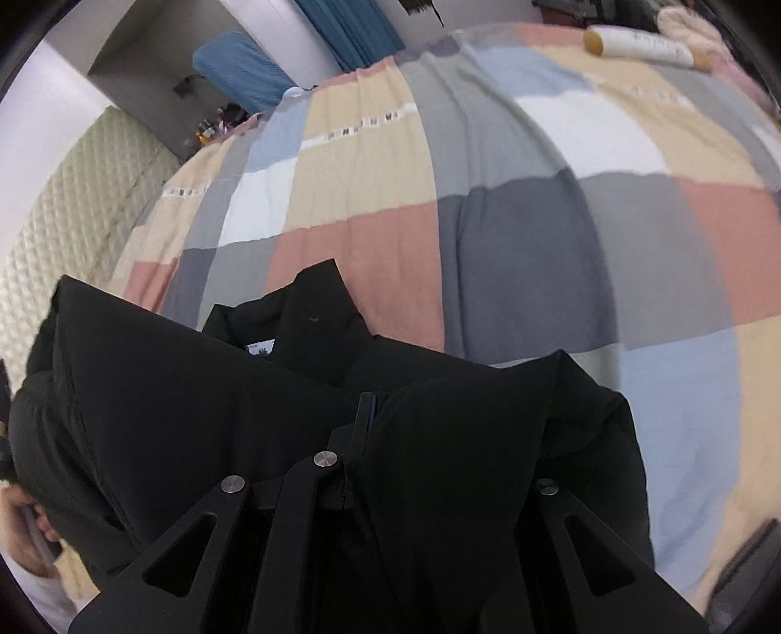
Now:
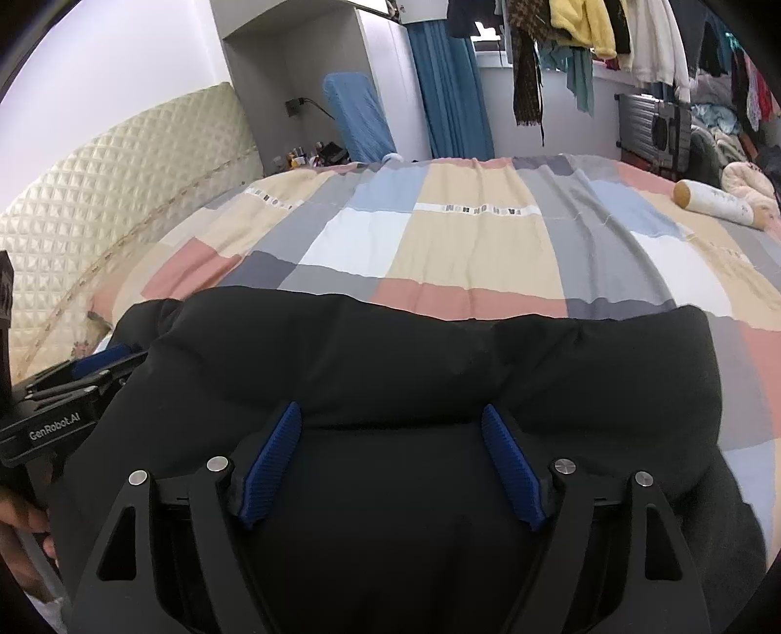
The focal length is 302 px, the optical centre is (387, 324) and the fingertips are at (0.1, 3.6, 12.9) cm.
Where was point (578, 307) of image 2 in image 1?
[451, 205]
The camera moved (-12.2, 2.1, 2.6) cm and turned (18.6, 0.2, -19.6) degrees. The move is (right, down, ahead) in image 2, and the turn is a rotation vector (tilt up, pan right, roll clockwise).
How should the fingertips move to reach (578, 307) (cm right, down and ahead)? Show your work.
In image 1: (451, 205)
Lens distortion: too large to triangulate
Depth: about 28.4 cm
Right of the camera: about 21.0 cm
Down from the camera: about -2.0 cm
Offset = (right, down, depth) - fingertips = (21.0, -2.0, 28.4) - (0.1, 3.6, 12.9) = (20.9, -5.6, 15.5) cm
Would the fingertips close on that exact spot? no
